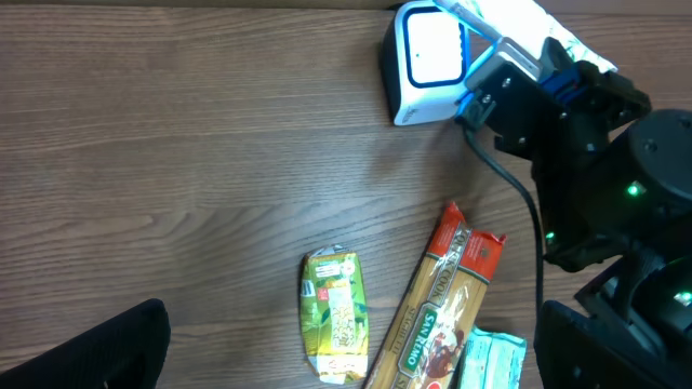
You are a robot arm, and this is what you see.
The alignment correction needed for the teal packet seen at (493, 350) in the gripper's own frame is 0.17 m right and 0.26 m down.
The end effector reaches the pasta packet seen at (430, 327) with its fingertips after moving 0.09 m right, 0.23 m down and 0.21 m forward.
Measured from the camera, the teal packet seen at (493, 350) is 0.40 m away.
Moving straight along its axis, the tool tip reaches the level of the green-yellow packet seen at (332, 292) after 0.22 m.
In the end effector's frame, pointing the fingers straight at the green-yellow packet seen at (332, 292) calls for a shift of 0.02 m left and 0.18 m down.
